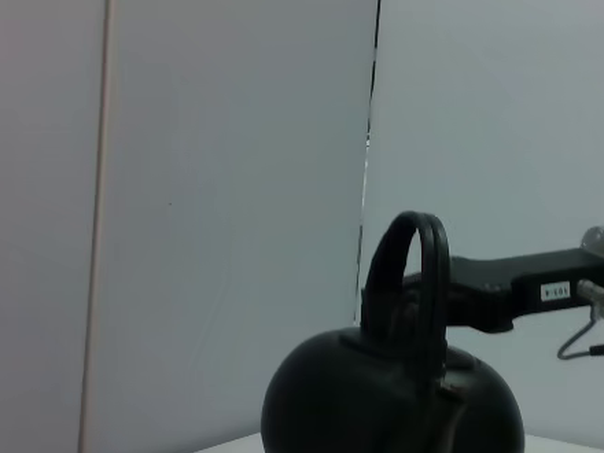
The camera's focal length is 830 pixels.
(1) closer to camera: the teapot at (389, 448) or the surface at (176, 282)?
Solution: Depth-wise, of the teapot at (389, 448) and the surface at (176, 282), the nearer is the teapot at (389, 448).
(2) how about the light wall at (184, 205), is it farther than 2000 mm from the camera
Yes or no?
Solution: No.
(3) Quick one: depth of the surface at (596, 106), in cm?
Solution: The estimated depth of the surface at (596, 106) from the camera is 84.0 cm.
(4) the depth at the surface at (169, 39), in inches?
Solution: The surface at (169, 39) lies at roughly 26.4 in from the camera.
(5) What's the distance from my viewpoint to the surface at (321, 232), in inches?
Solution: Seen from the camera, the surface at (321, 232) lies at a depth of 34.8 in.
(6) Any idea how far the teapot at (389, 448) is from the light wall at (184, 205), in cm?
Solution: Straight-line distance, the teapot at (389, 448) to the light wall at (184, 205): 37.7 cm.
